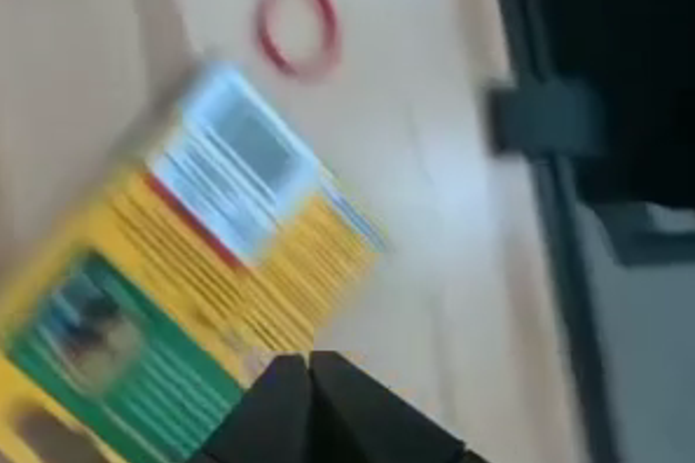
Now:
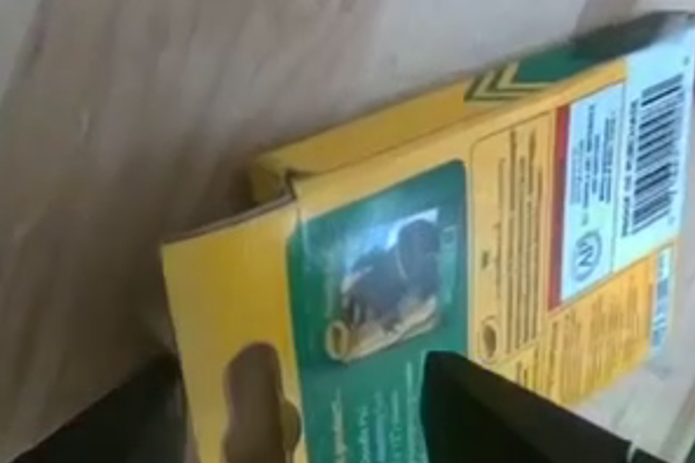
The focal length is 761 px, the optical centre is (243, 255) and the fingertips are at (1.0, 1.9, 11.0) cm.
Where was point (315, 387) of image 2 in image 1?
[82, 410]
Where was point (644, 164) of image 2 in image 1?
[250, 155]
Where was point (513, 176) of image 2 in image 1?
[136, 228]
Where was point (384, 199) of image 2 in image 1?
[51, 297]
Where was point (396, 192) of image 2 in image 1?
[54, 287]
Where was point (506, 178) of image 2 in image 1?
[132, 233]
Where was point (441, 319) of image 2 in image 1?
[147, 329]
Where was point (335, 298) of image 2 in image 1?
[56, 361]
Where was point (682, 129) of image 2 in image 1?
[267, 117]
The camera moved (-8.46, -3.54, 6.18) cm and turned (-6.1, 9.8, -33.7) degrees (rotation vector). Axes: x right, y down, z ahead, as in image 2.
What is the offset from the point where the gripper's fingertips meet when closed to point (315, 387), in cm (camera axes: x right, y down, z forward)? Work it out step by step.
Match in image 1: (82, 410)
Lens distortion: small
With the camera's turn undone = (82, 410) rotated by (6.1, -9.8, 33.7) degrees = (-91, 179)
Disparity in x = -91 - 315 = -406 px
Pixels from centre = -91 - 243 = -334 px
Depth = (focal length · move right - pixels from centre · move ahead) / disparity = (761 · (-8.46) - (-334) · 6.18) / (-406) = (-6438.06 - (-2064.12)) / (-406) = -4373.94 / (-406) = 10.8 cm
Right of the camera = (x - centre x) · depth / focal length = (315 - 243) · 10.8 / 761 = 1.0 cm
Down from the camera = (y - centre y) · depth / focal length = (387 - 255) · 10.8 / 761 = 1.9 cm
Offset = (right, down, depth) - fingertips = (1.0, 1.9, 10.8) - (1.0, 1.9, 11.0) = (0.0, 0.0, -0.2) cm
Between the fingers? yes
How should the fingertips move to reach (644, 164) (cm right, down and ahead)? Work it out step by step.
Match in image 1: (250, 155)
Lens distortion: small
With the camera's turn undone = (250, 155) rotated by (6.1, -9.8, 33.7) degrees = (205, 58)
Disparity in x = 205 - 644 = -439 px
Pixels from centre = 205 - 243 = -38 px
Depth = (focal length · move right - pixels from centre · move ahead) / disparity = (761 · (-8.46) - (-38) · 6.18) / (-439) = (-6438.06 - (-234.84)) / (-439) = -6203.22 / (-439) = 14.1 cm
Right of the camera = (x - centre x) · depth / focal length = (644 - 243) · 14.1 / 761 = 7.4 cm
Down from the camera = (y - centre y) · depth / focal length = (164 - 255) · 14.1 / 761 = -1.7 cm
Offset = (right, down, depth) - fingertips = (7.4, -1.7, 14.1) - (1.0, 1.9, 11.0) = (6.4, -3.6, 3.1) cm
Between the fingers? no
